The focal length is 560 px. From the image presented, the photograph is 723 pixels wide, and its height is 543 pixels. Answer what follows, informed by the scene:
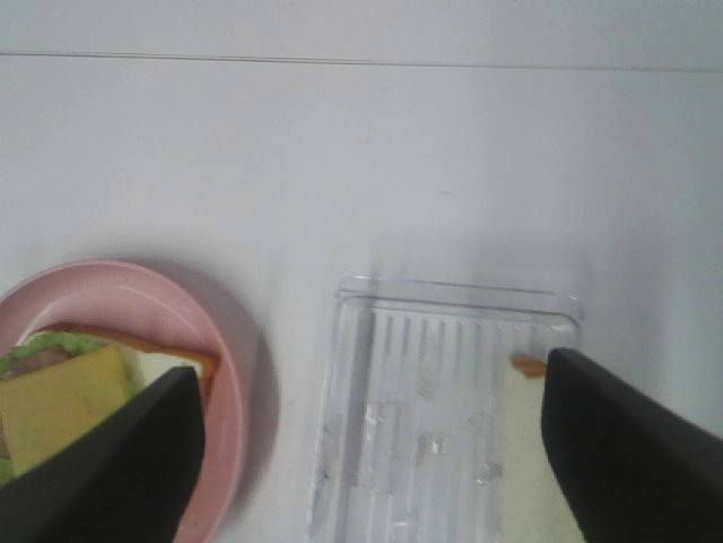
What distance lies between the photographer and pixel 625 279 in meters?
0.333

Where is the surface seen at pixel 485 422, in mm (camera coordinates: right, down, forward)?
(73, 102, 338)

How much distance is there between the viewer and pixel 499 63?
14.12 inches

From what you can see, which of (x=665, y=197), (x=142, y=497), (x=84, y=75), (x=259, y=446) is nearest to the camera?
(x=142, y=497)

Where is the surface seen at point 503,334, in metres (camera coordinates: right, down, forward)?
(0.085, 0.050, 0.342)

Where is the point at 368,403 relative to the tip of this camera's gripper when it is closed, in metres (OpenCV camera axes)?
(0.004, 0.063, 0.229)

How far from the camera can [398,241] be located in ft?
1.172

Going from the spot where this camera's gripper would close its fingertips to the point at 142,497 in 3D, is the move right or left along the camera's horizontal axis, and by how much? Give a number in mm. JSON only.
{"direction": "left", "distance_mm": 35}

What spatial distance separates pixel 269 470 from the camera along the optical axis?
14.00 inches

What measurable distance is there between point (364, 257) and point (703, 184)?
7.99 inches

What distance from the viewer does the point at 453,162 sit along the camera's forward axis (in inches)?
14.05

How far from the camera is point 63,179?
0.400 meters

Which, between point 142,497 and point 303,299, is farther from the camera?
point 303,299

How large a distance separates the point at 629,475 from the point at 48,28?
18.39 inches

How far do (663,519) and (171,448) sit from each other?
79 millimetres

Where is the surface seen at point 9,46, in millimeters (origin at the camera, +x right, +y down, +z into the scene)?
(-259, -149, 418)

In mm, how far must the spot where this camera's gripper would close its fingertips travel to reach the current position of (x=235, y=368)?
226

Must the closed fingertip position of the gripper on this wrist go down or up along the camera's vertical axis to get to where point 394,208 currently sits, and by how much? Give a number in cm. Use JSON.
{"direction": "up", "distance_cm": 5.8}

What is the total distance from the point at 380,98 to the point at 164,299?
19.1 cm

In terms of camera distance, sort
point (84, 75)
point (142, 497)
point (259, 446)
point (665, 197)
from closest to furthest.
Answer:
point (142, 497)
point (665, 197)
point (259, 446)
point (84, 75)

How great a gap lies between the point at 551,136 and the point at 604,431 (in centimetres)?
28.5

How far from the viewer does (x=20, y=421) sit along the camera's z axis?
0.353m

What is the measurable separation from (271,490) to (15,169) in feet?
0.939

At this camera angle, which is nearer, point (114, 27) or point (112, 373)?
point (112, 373)

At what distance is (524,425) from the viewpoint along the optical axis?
33.1 centimetres

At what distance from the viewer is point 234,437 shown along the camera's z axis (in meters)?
0.343
